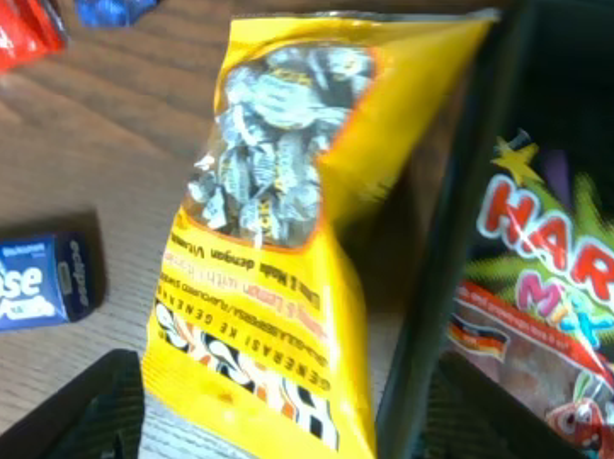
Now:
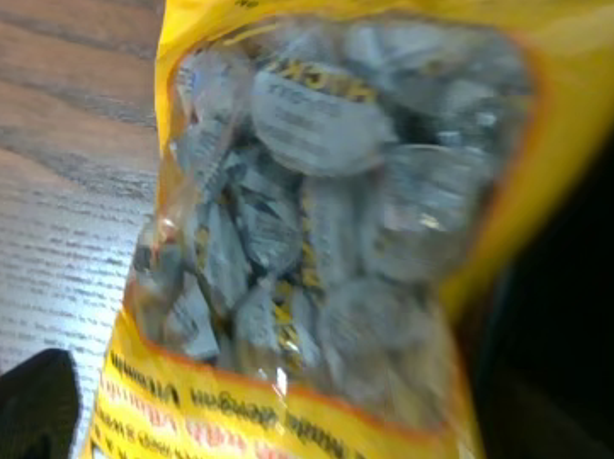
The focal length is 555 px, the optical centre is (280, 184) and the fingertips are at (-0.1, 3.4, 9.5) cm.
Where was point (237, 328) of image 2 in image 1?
[240, 218]
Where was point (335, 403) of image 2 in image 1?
[283, 251]
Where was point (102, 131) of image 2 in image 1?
[186, 120]
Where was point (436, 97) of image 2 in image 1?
[343, 84]
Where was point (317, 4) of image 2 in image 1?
[300, 41]
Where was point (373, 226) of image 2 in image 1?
[310, 155]
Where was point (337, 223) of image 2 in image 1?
[293, 153]
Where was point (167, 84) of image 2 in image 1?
[221, 87]
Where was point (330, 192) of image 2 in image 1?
[291, 137]
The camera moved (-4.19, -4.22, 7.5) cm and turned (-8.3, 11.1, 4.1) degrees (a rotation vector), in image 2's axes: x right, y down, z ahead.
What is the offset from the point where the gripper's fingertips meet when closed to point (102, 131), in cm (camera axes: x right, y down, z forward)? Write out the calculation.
In image 1: (186, 120)
Lens distortion: small
Corrected for the turn = (186, 120) rotated by (8.3, -11.1, -4.1) degrees = (58, 42)
Disparity in y = 42 - 131 = -89 px
Pixels from centre = 42 - 184 = -142 px
Depth = (focal length × move down - pixels from centre × move ahead) / disparity = (555 × (-4.22) - (-142) × 7.5) / (-89) = (-2342.1 - (-1065)) / (-89) = -1277.1 / (-89) = 14.3 cm
Right of the camera = (x - centre x) × depth / focal length = (102 - 280) × 14.3 / 555 = -4.6 cm
Down from the camera = (y - centre y) × depth / focal length = (131 - 184) × 14.3 / 555 = -1.4 cm
Offset = (right, down, depth) - fingertips = (-4.6, -1.4, 14.3) - (-0.1, 3.4, 9.5) = (-4.5, -4.8, 4.8) cm
Would the fingertips close on that exact spot? no
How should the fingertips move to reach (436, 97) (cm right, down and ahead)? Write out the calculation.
In image 1: (343, 84)
Lens distortion: small
Corrected for the turn = (343, 84) rotated by (8.3, -11.1, -4.1) degrees = (225, -2)
Disparity in x = 225 - 436 = -211 px
Pixels from centre = 225 - 280 = -55 px
Depth = (focal length × move right - pixels from centre × move ahead) / disparity = (555 × (-4.19) - (-55) × 7.5) / (-211) = (-2325.45 - (-412.5)) / (-211) = -1912.95 / (-211) = 9.1 cm
Right of the camera = (x - centre x) × depth / focal length = (436 - 280) × 9.1 / 555 = 2.6 cm
Down from the camera = (y - centre y) × depth / focal length = (97 - 184) × 9.1 / 555 = -1.4 cm
Offset = (right, down, depth) - fingertips = (2.6, -1.4, 9.1) - (-0.1, 3.4, 9.5) = (2.7, -4.8, -0.4) cm
Would the fingertips close on that exact spot? no
